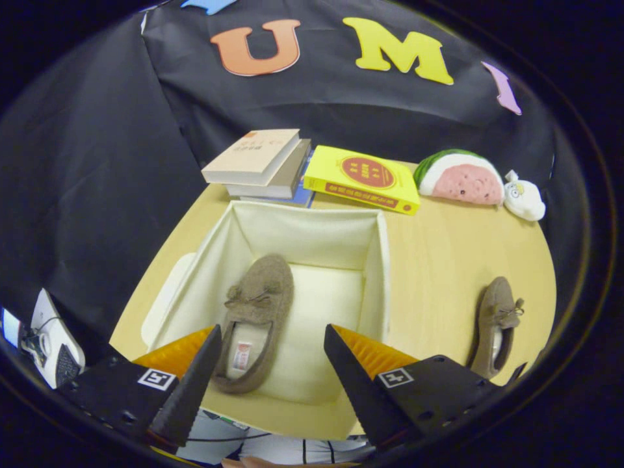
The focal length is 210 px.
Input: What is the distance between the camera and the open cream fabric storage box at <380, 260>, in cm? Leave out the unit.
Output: 19.3
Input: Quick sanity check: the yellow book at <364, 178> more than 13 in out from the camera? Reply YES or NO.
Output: YES
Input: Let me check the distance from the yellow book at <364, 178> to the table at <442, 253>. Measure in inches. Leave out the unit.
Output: 9.7
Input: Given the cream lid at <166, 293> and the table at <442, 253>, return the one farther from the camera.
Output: table
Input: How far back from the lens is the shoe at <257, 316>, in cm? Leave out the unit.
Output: 23.2
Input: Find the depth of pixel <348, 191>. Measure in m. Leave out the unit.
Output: 0.429
